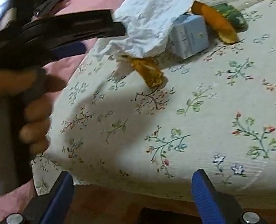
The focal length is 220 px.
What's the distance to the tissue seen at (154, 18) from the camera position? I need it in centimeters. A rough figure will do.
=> Somewhere near 28 centimeters.
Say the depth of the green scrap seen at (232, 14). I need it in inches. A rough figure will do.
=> 10 inches or so.
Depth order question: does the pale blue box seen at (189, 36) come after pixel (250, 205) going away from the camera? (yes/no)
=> Yes
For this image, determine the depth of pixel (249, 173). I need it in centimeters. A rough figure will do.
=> 15 centimeters.
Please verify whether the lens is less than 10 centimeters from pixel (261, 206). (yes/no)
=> No
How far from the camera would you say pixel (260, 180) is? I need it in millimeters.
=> Estimated at 140 millimeters.
